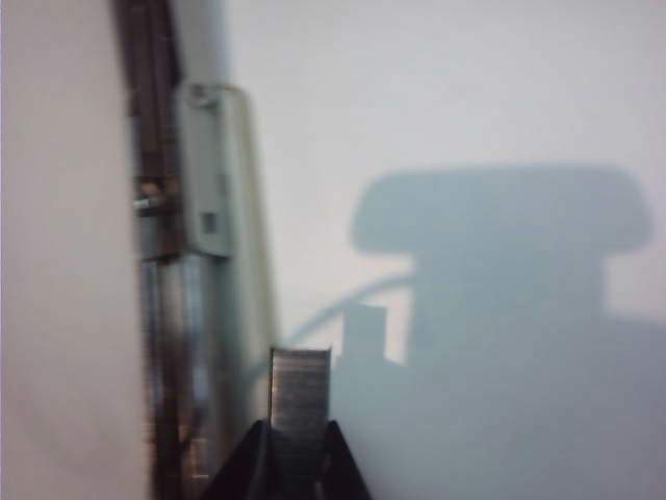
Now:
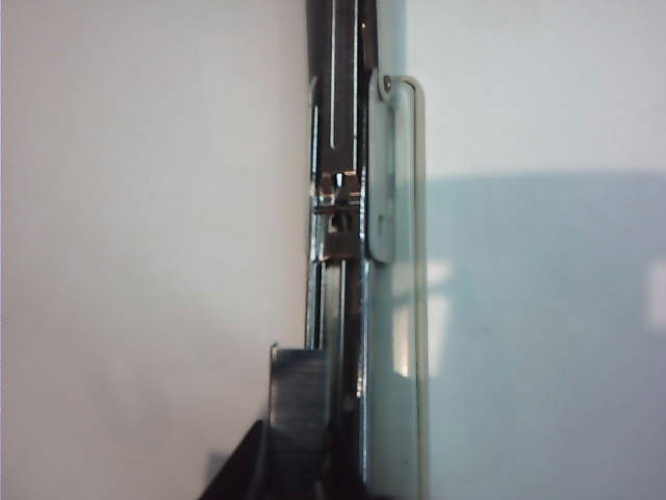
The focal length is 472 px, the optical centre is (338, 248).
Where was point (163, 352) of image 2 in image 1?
[35, 366]
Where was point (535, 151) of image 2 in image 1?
[351, 145]
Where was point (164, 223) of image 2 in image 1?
[28, 240]
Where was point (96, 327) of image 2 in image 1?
out of view
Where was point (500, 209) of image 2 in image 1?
[326, 199]
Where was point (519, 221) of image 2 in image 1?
[342, 208]
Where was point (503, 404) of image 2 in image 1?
[339, 374]
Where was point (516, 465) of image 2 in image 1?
[354, 427]
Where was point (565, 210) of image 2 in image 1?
[379, 195]
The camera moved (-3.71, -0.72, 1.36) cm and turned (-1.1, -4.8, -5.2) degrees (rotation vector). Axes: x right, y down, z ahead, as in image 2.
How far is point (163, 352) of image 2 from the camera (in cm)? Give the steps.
Match in image 1: (35, 366)
Lens distortion: small
With the camera's turn undone = (35, 366) rotated by (1.1, 4.8, 5.2) degrees = (81, 326)
Shift in x = 81 - 163 = -82 px
Pixels from centre = 81 - 338 = -257 px
Depth = (focal length * move right - pixels from centre * move ahead) / shift = (472 * (-3.71) - (-257) * 1.36) / (-82) = (-1751.12 - (-349.52)) / (-82) = -1401.6 / (-82) = 17.1 cm
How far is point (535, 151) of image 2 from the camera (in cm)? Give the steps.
Match in image 1: (351, 145)
Lens distortion: small
With the camera's turn undone = (351, 145) rotated by (1.1, 4.8, 5.2) degrees = (401, 138)
Shift in x = 401 - 535 = -134 px
Pixels from centre = 401 - 338 = 63 px
Depth = (focal length * move right - pixels from centre * move ahead) / shift = (472 * (-3.71) - 63 * 1.36) / (-134) = (-1751.12 - 85.68) / (-134) = -1836.8 / (-134) = 13.7 cm
